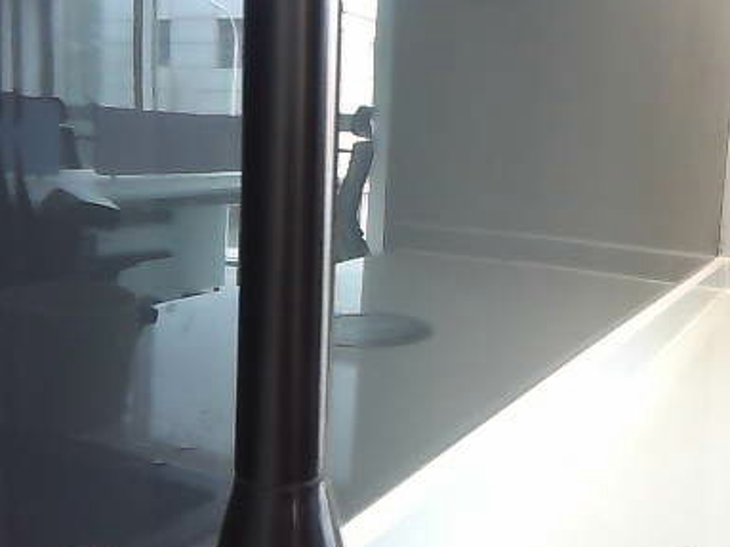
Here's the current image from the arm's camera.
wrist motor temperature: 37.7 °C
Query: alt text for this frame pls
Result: A dark metallic post in front of a glossy surface, with office furniture and bright windows behind.
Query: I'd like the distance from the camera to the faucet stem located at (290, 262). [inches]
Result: 8.4 inches.
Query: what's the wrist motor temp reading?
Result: 37.7 °C
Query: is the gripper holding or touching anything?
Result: No gripper fingers are clearly visible, so I can't see it holding or touching anything.
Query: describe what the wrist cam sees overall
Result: A dark, shiny vertical post stands in front of a glossy, glass-like surface, with a very bright white area at the lower right. Office-type furniture, including what looks like a chair and a desk with a divider, shows on the left with windows beyond. A flat grey oval is visible just right of the post.
